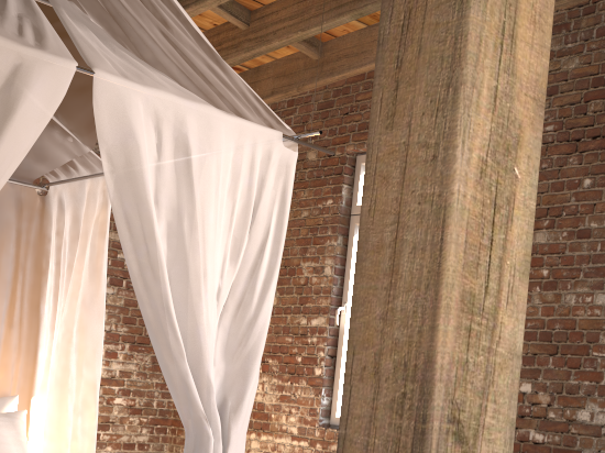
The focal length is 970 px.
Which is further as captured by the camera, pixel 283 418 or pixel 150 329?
pixel 283 418

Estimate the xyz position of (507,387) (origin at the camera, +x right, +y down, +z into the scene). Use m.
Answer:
(0.45, 0.35, 2.10)

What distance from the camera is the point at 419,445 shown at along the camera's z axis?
6.40 ft

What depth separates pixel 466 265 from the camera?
2.04 metres

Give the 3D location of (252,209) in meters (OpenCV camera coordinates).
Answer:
(-0.19, -0.06, 3.81)

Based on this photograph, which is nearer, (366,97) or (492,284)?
(492,284)

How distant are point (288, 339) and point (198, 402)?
302 centimetres

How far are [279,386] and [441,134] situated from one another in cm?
470

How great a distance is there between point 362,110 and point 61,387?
261 centimetres

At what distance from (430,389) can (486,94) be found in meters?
0.65

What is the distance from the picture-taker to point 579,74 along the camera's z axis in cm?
513

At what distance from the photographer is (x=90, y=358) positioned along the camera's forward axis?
505cm

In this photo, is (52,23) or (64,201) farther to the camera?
(64,201)

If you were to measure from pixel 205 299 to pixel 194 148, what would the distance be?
54 cm

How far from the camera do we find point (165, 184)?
3610 mm

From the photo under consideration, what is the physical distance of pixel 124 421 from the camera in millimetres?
7300

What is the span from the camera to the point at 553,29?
5.32 m

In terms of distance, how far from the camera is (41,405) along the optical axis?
213 inches

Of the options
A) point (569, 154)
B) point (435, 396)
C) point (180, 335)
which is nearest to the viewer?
point (435, 396)

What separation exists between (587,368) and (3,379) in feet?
10.3

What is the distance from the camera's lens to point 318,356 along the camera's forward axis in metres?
6.33

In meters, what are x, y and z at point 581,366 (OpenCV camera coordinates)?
(1.40, 0.69, 4.73)

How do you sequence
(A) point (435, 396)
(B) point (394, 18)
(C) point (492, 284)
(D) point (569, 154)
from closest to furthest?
(A) point (435, 396) → (C) point (492, 284) → (B) point (394, 18) → (D) point (569, 154)
